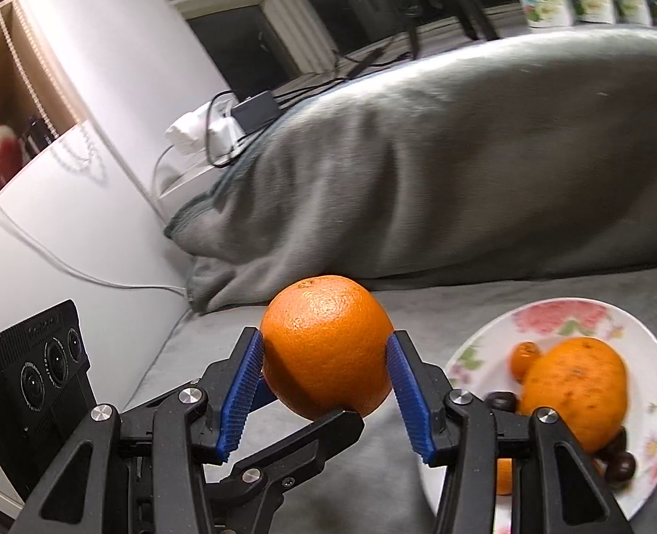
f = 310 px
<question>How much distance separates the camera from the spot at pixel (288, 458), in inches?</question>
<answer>3.9 inches, roughly.</answer>
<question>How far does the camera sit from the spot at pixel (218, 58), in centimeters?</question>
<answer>Looks like 63.6 centimeters.</answer>
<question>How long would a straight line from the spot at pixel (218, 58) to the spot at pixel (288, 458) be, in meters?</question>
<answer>Estimated: 0.862 meters.</answer>
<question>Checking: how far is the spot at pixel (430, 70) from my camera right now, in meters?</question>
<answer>0.171 meters from the camera.</answer>
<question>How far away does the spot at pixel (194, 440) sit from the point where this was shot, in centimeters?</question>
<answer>Approximately 6.1 centimeters.</answer>
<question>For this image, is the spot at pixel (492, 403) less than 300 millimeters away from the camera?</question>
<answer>yes</answer>
